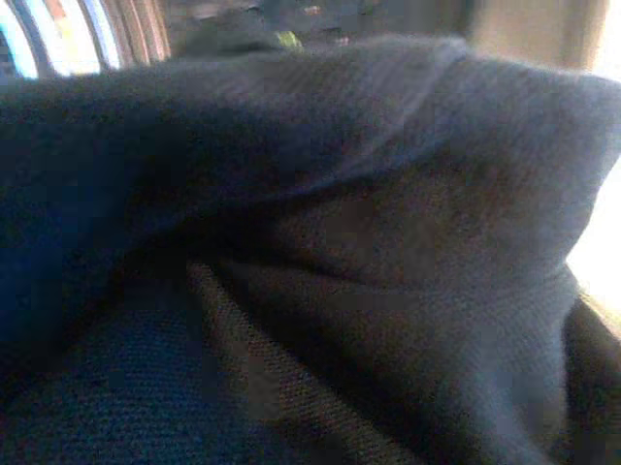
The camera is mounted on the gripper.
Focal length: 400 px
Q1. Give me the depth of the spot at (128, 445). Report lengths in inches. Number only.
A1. 2.2

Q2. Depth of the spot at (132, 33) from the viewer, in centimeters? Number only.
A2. 49.8

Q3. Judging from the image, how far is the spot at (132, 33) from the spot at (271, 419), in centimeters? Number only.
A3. 56.4

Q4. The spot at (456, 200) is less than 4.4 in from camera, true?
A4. Yes.

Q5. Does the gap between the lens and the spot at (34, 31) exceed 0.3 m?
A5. Yes.

